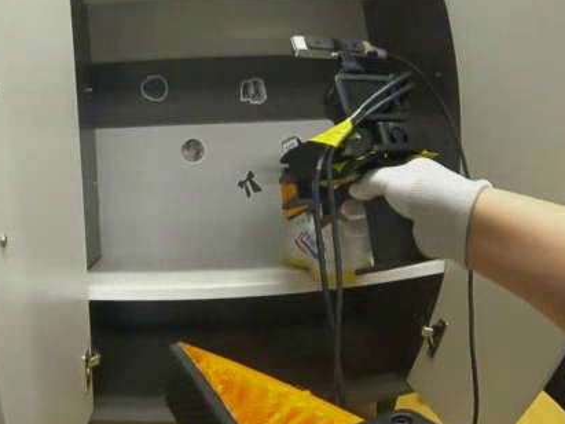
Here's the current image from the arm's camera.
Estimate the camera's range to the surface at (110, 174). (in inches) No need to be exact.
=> 25 in
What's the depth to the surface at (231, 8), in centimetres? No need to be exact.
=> 64 cm
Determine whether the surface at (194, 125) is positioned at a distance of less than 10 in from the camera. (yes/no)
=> no
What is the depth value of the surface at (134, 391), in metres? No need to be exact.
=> 0.53 m
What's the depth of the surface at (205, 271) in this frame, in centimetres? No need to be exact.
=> 55 cm
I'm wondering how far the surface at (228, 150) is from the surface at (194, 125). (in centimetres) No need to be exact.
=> 7 cm
